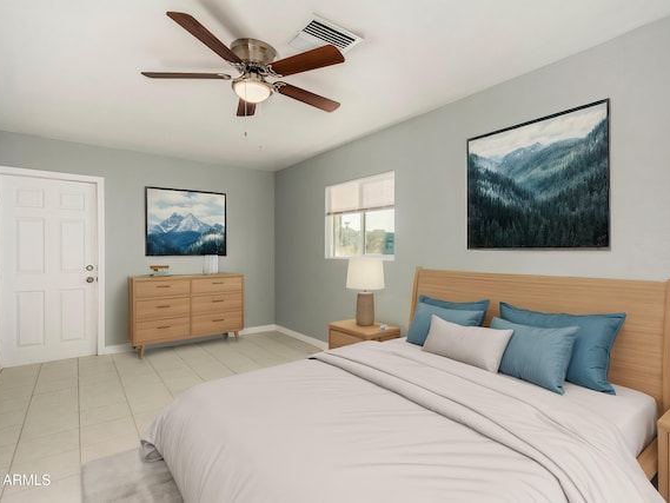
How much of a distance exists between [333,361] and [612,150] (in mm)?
2171

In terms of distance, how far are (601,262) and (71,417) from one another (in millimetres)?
3995

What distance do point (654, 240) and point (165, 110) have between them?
3.86m

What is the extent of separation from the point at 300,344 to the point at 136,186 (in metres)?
3.02

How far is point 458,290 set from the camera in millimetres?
3076

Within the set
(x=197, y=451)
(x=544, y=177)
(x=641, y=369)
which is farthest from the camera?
(x=544, y=177)

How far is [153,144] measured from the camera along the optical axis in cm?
454

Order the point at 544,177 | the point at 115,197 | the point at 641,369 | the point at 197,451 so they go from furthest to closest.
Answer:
the point at 115,197 > the point at 544,177 > the point at 641,369 > the point at 197,451

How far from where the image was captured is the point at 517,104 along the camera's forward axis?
2.73m

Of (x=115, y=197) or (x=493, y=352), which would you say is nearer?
(x=493, y=352)

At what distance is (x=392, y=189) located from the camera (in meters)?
3.91

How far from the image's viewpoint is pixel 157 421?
2.16m

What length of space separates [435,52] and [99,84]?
8.36 ft

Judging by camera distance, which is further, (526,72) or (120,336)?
(120,336)

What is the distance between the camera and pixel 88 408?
10.2 ft

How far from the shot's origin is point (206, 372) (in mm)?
3979

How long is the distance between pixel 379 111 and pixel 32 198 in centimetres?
403

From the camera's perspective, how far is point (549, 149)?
252cm

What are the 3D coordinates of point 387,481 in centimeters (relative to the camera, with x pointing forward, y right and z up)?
(117, 17, -73)

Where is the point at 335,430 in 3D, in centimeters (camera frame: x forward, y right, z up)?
(149, 0, -72)

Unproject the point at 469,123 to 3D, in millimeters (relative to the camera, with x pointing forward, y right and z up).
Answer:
(3055, 1123, 1072)

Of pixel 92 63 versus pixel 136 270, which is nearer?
pixel 92 63

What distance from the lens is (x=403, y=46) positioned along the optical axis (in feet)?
7.63
